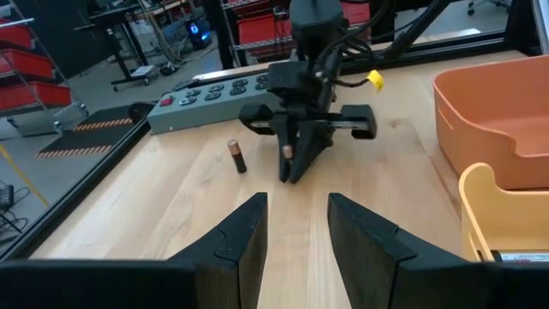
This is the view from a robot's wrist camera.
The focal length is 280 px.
[request] How much should the claw move across and up or down to aim at the orange bin near <491, 95> in centimeters?
[reply] Right: 25.7 cm / up: 1.1 cm
[request] What's the approach-axis offset to the orange bin near <491, 95> from the fingertips in centimeters?
[reply] Approx. 25.3 cm
